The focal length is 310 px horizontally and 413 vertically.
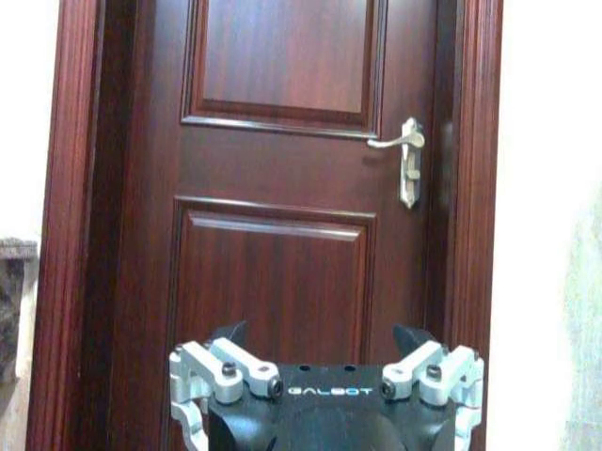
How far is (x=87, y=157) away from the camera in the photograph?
0.555 meters

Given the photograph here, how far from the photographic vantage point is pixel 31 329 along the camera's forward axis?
1.775 ft

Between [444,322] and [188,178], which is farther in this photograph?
[188,178]

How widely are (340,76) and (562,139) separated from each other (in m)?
0.434

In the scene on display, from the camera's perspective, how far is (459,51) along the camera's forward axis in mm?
573

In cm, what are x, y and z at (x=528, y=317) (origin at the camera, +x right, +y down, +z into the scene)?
(41.0, 12.2, 55.6)

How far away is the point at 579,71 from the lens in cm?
56.4

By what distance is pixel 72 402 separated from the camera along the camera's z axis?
546 mm

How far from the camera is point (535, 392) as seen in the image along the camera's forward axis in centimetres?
55.2

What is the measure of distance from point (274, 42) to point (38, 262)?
0.556 metres

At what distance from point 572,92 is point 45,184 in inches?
38.41

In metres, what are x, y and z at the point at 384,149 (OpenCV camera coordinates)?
(0.172, -0.130, 0.662)

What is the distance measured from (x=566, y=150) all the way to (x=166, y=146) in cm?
79.6

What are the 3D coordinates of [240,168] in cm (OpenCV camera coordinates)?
(-14.1, -9.9, 66.2)

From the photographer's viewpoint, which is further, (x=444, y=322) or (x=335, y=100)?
(x=335, y=100)

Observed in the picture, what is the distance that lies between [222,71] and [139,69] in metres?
0.181

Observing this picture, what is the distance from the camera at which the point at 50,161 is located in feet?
1.791

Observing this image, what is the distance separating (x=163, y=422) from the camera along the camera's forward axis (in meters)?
0.646

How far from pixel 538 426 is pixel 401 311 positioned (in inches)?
10.93

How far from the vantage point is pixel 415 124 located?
2.157 feet

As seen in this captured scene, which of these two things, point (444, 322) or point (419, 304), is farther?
point (419, 304)
